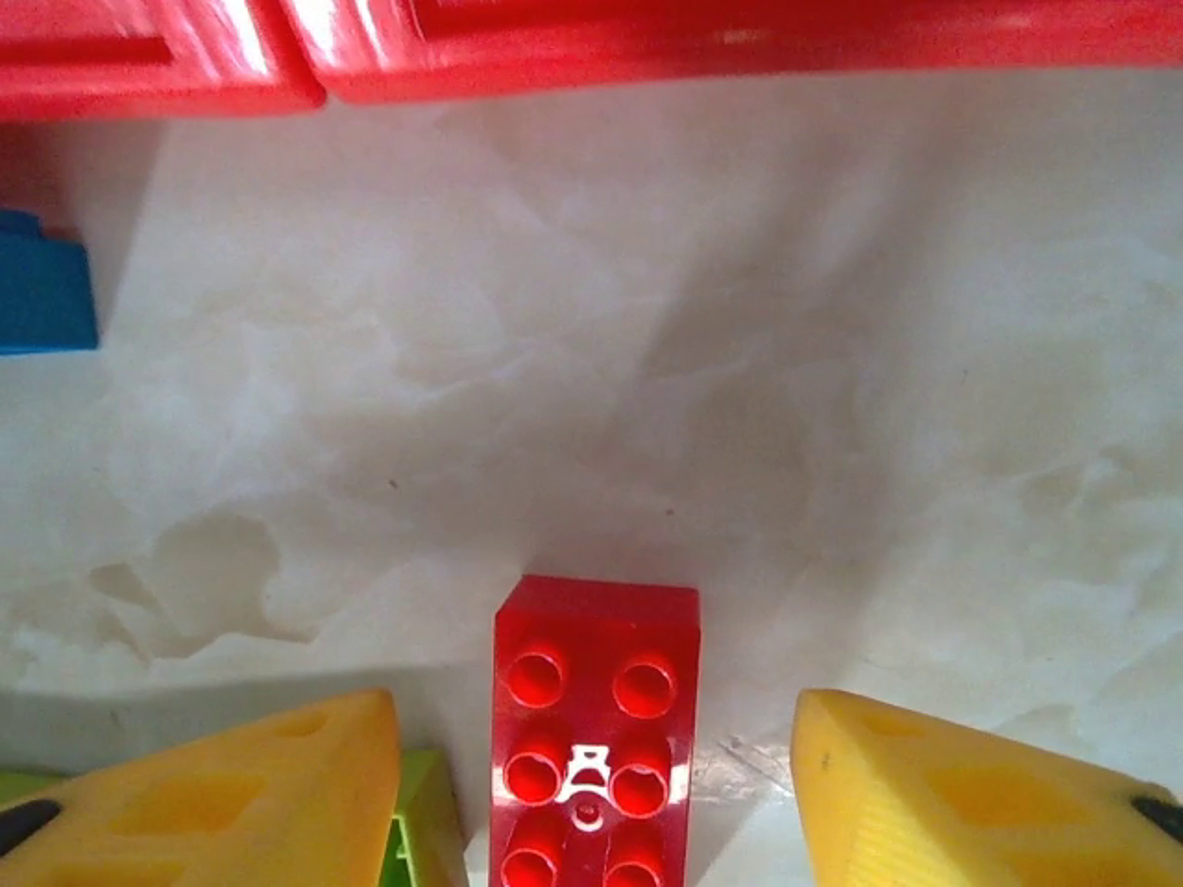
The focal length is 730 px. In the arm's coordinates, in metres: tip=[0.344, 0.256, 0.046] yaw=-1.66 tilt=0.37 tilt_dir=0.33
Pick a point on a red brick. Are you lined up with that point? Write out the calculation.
Red brick: at (596, 730)
Going straight down, the gripper lands at: (610, 680)
Gap right in the picture ≈ -0.002 m
Gap up in the picture ≈ -0.008 m
Picture right, in the arm's axes = (cos(yaw), sin(yaw)) = (cos(-1.66), sin(-1.66)) = (-0.089, -0.996)
Picture up, in the arm's axes = (-sin(yaw), cos(yaw)) = (0.996, -0.089)
Move = gap right × picture right + gap up × picture up = -0.002 × (-0.089, -0.996) + (-0.008) × (0.996, -0.089) = (-0.008, 0.003) m
Goal = tip + move = (0.344, 0.256) + (-0.008, 0.003) = (0.336, 0.259) m
Distance to move = √((-0.008)² + 0.003²) = 0.009 m
Lined up (within 0.02 m)? 0.009 < 0.02, so yes
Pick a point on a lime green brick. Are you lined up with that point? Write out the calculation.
Lime green brick: at (429, 823)
Going straight down, the gripper lands at: (610, 680)
Gap right in the picture ≈ -0.033 m
Gap up in the picture ≈ -0.032 m
Picture right, in the arm's axes = (cos(yaw), sin(yaw)) = (cos(-1.66), sin(-1.66)) = (-0.089, -0.996)
Picture up, in the arm's axes = (-sin(yaw), cos(yaw)) = (0.996, -0.089)
Move = gap right × picture right + gap up × picture up = -0.033 × (-0.089, -0.996) + (-0.032) × (0.996, -0.089) = (-0.029, 0.036) m
Goal = tip + move = (0.344, 0.256) + (-0.029, 0.036) = (0.315, 0.292) m
Distance to move = √((-0.029)² + 0.036²) = 0.046 m
Lined up (within 0.02 m)? 0.046 ≥ 0.02, so no
